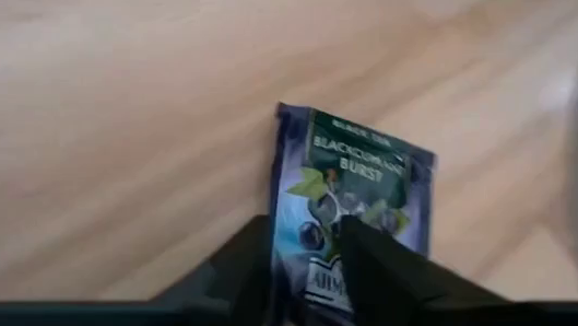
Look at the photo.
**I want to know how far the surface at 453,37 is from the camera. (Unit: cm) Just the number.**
16.6

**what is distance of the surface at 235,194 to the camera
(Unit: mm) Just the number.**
110

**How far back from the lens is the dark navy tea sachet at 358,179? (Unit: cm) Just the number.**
11.5

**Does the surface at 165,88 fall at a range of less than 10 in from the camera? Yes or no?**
yes

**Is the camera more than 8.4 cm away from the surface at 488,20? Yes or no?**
yes

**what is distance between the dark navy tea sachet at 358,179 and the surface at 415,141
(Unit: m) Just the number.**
0.039

